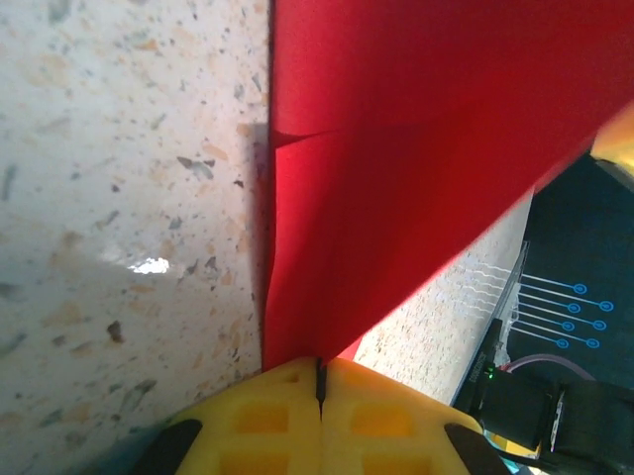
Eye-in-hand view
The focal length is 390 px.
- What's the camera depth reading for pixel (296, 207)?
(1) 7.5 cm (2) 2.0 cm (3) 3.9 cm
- (1) 7.5 cm
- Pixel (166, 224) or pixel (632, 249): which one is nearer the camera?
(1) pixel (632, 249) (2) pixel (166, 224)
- (2) pixel (166, 224)
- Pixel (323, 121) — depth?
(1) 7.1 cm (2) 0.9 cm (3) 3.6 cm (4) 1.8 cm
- (1) 7.1 cm
